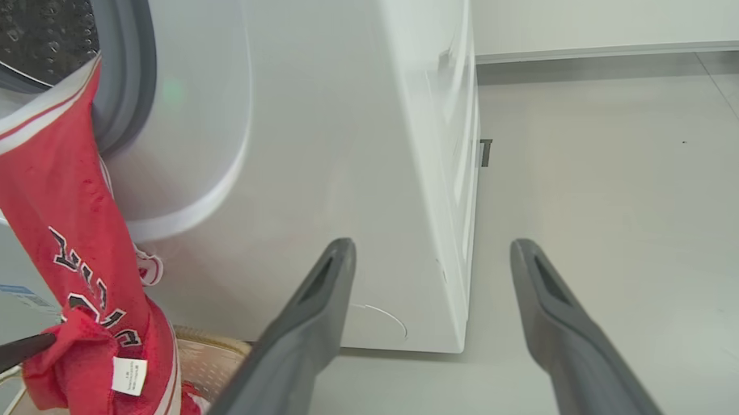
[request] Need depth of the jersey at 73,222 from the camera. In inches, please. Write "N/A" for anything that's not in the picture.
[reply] 11.4
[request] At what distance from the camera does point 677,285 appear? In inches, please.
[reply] 16.5
